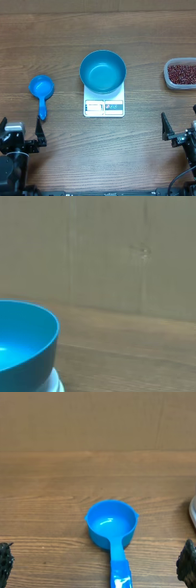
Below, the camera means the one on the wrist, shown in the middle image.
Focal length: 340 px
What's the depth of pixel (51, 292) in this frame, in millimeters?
Pixel (51, 292) has a depth from the camera of 713 millimeters.

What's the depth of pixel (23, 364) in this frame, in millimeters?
Pixel (23, 364) has a depth from the camera of 300 millimeters.

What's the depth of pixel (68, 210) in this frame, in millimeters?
Pixel (68, 210) has a depth from the camera of 642 millimeters.

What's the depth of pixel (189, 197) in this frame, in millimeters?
Pixel (189, 197) has a depth from the camera of 551 millimeters.

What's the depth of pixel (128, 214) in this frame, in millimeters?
Pixel (128, 214) has a depth from the camera of 600 millimeters.

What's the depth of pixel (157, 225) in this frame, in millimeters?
Pixel (157, 225) has a depth from the camera of 586 millimeters.

